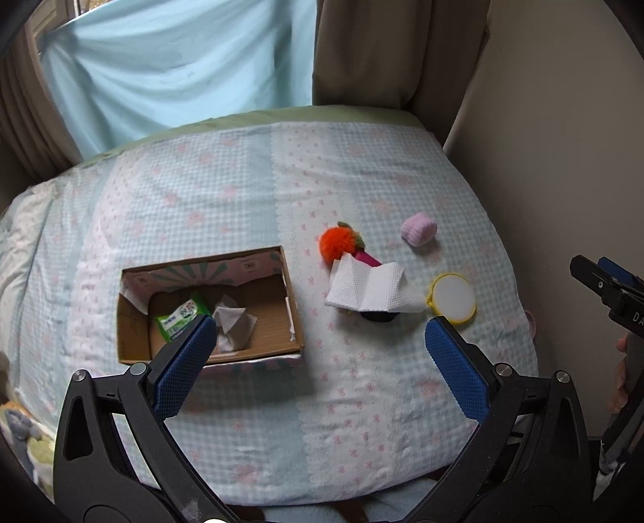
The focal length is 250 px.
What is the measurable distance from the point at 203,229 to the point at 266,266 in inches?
8.03

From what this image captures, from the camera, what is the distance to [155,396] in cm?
5.7

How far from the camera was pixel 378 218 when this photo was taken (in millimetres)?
549

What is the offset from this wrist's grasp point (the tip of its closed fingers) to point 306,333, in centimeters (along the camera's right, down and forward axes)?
(-2.9, 12.2, 29.3)

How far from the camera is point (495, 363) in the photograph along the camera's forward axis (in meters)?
0.378

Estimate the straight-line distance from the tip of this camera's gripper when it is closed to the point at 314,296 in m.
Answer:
0.336

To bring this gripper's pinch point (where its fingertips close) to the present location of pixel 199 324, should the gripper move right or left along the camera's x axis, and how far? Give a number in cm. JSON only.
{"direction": "left", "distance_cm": 5.4}

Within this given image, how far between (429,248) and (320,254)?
0.242m

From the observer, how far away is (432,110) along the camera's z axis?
792 millimetres

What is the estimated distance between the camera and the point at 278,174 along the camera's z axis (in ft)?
1.975

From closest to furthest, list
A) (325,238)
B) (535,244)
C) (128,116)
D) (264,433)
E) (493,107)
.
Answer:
(264,433) → (325,238) → (535,244) → (493,107) → (128,116)

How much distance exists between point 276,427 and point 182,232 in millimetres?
455

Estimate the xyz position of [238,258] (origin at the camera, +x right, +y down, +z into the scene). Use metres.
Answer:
(-0.138, 0.021, 0.391)

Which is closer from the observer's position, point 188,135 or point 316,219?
point 316,219

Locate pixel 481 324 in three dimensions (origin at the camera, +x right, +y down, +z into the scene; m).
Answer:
(0.335, 0.165, 0.425)

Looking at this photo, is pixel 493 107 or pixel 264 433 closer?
pixel 264 433

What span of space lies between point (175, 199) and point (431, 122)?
945 mm

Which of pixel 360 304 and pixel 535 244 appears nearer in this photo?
pixel 360 304

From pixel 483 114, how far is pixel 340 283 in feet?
2.568

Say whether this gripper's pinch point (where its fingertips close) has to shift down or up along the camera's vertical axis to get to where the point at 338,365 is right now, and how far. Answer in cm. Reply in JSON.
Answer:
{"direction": "down", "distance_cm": 17.3}

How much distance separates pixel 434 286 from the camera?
455mm

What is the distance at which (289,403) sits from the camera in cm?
35.4

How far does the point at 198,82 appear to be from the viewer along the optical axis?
2.501ft

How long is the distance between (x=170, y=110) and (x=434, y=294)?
3.926 feet

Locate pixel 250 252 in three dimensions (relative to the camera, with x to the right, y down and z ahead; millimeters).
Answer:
(-117, 10, 390)

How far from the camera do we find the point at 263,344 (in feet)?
1.322

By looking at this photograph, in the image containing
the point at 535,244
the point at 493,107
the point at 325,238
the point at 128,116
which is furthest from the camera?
the point at 128,116
